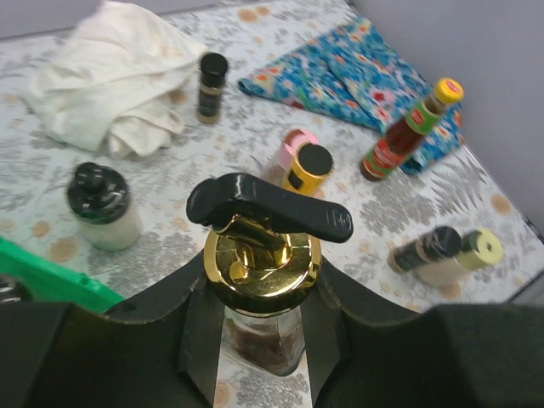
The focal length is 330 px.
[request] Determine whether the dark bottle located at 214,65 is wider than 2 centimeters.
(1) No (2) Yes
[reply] 2
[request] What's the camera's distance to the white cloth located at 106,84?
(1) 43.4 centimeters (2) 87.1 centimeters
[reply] 1
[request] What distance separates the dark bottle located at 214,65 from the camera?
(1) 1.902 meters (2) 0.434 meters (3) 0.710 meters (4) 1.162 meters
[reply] 2
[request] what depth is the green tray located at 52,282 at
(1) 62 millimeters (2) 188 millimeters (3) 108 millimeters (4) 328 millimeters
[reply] 4
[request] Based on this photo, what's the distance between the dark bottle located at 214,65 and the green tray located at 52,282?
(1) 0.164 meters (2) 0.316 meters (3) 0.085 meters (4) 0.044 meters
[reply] 2
